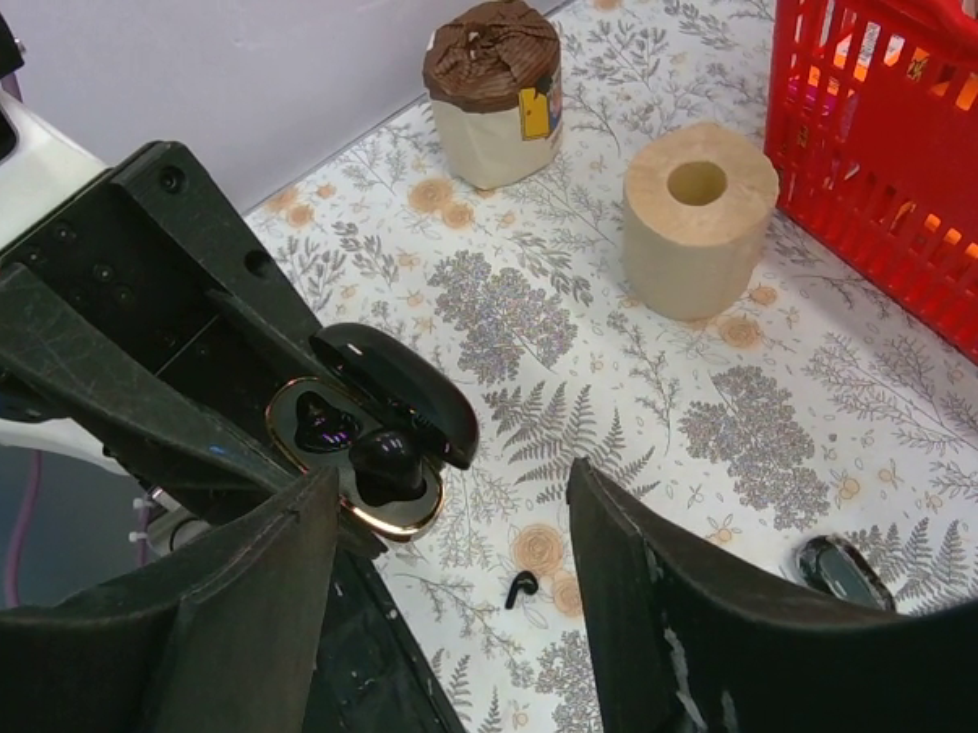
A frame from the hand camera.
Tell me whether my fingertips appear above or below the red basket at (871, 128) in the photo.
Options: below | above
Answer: below
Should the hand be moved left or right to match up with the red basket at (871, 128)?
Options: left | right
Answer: right
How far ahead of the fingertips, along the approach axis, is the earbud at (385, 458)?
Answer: 0.6 cm
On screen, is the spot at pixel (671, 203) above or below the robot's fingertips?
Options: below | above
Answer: above
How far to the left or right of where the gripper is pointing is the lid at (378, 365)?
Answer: left 1.9 cm
